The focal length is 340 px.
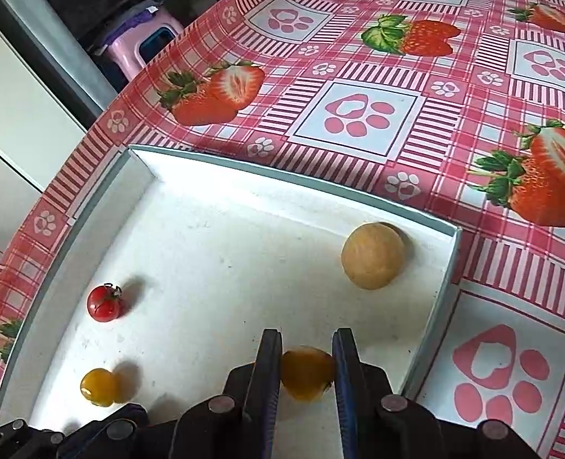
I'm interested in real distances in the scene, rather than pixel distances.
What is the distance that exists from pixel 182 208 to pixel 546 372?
0.220 m

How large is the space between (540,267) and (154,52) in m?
1.385

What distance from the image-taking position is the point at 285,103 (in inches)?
9.42

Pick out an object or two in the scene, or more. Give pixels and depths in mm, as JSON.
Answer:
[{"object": "yellow-orange tomato", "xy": [306, 373], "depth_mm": 112}, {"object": "strawberry-print tablecloth", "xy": [505, 63], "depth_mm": 199}]

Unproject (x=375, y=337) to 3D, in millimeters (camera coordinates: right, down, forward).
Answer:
(39, 46, 134)

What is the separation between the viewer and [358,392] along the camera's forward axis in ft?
0.266

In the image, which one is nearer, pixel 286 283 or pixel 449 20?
pixel 286 283

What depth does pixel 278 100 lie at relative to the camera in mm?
244

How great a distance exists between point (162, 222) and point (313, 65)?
175 millimetres

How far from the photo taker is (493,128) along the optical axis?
172mm

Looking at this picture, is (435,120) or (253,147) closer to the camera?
(435,120)

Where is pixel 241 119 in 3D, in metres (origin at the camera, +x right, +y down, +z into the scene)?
(-0.032, -0.084, 0.246)

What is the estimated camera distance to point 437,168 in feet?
0.558

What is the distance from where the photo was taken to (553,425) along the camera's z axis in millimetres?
88

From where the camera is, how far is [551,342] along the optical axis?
0.106m

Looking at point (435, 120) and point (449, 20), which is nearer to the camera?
point (435, 120)

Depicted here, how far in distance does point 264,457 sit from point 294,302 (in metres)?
0.091

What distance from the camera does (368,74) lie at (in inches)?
9.13
